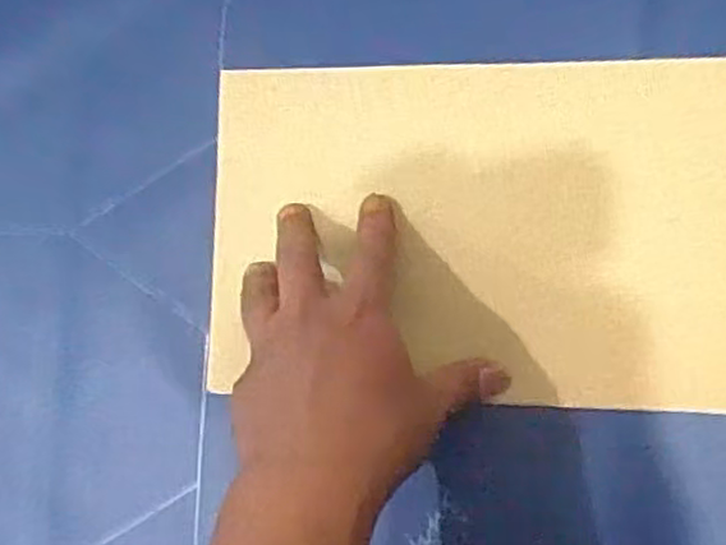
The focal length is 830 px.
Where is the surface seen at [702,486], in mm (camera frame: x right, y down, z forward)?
(160, 102, 379)

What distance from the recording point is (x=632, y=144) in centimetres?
40.0

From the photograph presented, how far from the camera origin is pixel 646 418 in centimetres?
38.7

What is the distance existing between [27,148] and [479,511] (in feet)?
1.035

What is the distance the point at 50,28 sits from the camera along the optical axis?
456 millimetres

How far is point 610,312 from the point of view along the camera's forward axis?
15.57 inches

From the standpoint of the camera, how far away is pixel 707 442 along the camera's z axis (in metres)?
0.381

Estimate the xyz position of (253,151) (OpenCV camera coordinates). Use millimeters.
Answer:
(-57, -64, 448)

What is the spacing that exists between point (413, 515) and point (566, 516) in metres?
0.074

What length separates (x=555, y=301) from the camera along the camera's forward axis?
0.401 metres

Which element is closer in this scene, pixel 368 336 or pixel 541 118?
pixel 368 336

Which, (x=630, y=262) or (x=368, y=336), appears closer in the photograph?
(x=368, y=336)

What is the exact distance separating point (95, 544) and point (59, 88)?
0.243 m

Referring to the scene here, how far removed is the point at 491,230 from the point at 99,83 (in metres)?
0.226

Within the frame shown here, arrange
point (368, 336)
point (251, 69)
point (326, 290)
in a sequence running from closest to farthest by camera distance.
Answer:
point (368, 336)
point (326, 290)
point (251, 69)

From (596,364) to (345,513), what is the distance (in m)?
0.166

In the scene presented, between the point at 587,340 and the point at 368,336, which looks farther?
the point at 587,340

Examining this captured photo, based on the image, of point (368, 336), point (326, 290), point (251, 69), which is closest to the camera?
point (368, 336)

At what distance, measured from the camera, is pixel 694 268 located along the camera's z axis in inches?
15.36

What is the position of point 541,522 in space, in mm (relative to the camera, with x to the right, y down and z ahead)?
(86, 121, 394)

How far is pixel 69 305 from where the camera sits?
45.9 centimetres

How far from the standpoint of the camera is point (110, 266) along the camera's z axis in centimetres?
45.3

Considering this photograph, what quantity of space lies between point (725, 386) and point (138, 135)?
1.084 feet
